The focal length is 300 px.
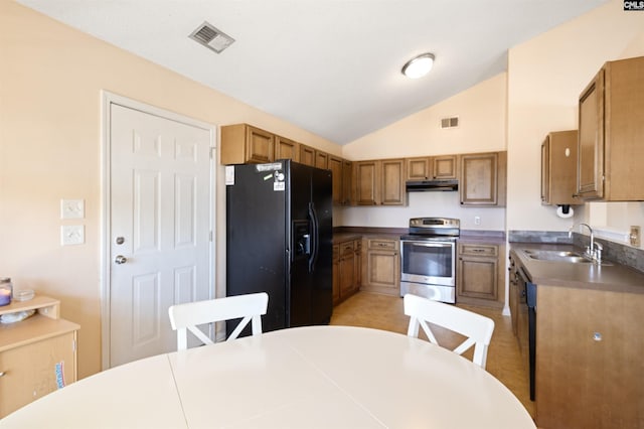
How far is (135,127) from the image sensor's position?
7.13ft

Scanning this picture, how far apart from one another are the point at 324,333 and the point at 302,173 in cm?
174

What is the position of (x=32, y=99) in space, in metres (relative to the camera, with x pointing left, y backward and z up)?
(1.60, -1.69, 0.64)

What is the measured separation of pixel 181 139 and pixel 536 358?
2906 mm

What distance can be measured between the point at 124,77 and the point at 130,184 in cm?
74

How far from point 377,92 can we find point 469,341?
10.6ft

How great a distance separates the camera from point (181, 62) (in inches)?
92.7

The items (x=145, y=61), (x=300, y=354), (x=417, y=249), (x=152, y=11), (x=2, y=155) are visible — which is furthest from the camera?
(x=417, y=249)

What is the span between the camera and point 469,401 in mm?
833

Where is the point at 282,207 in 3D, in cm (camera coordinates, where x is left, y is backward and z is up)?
(35, -264, 6)

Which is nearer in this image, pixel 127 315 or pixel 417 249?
pixel 127 315

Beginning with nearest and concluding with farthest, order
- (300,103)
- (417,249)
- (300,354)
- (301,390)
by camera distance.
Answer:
(301,390) < (300,354) < (300,103) < (417,249)

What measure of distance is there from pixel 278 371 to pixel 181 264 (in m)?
1.85

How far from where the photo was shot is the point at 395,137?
4969 mm

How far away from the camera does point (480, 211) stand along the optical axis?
4.46m

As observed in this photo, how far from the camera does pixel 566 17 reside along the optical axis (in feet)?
10.5

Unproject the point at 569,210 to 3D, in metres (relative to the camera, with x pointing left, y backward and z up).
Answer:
(-2.66, -3.27, 0.04)

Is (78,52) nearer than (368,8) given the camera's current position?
Yes

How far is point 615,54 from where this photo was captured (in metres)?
3.15

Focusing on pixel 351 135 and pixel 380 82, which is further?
pixel 351 135

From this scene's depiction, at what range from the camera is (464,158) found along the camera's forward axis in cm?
429

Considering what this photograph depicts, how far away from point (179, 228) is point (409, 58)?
2.80 metres

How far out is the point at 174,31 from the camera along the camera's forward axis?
6.78 feet
